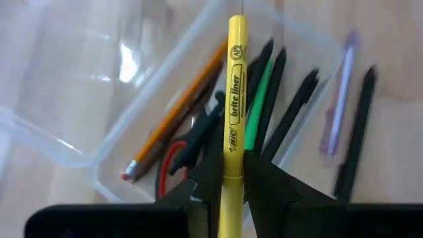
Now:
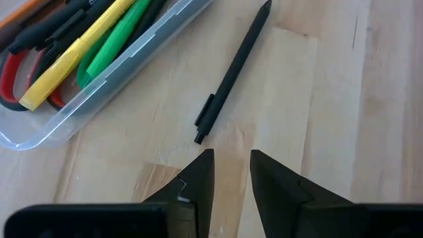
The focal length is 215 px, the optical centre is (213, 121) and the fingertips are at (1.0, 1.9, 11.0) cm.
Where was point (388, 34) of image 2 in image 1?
out of view
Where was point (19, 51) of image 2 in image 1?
[175, 171]
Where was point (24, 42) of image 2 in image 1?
[178, 164]
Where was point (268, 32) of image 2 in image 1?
[375, 101]
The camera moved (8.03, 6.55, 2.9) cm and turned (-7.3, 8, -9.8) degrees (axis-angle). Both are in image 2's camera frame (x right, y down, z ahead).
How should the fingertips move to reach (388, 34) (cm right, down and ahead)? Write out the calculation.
Same point in image 1: out of view, so can't triangulate
Estimated depth ≈ 21.2 cm
Right of the camera ≈ 17.5 cm
Down from the camera ≈ -8.7 cm
From the fingertips = (right, down, depth) - fingertips = (17.5, -8.7, 21.2) - (1.0, 1.9, 11.0) = (16.5, -10.6, 10.2) cm
Between the fingers? no
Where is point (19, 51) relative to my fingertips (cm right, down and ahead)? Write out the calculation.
Same point in image 1: (175, 171)
Lens distortion: small
With the camera's turn undone = (175, 171) rotated by (7.3, -8, 9.8) degrees = (138, 134)
Disparity in x = 138 - 19 = 119 px
Pixels from centre = 138 - 213 = -75 px
Depth = (focal length * move right - pixels from centre * move ahead) / disparity = (215 * 8.03 - (-75) * 2.9) / 119 = (1726.45 - (-217.5)) / 119 = 1943.95 / 119 = 16.3 cm
Right of the camera ≈ -14.9 cm
Down from the camera ≈ -5.4 cm
From the fingertips = (right, down, depth) - fingertips = (-14.9, -5.4, 16.3) - (1.0, 1.9, 11.0) = (-15.9, -7.3, 5.3) cm
Between the fingers? no
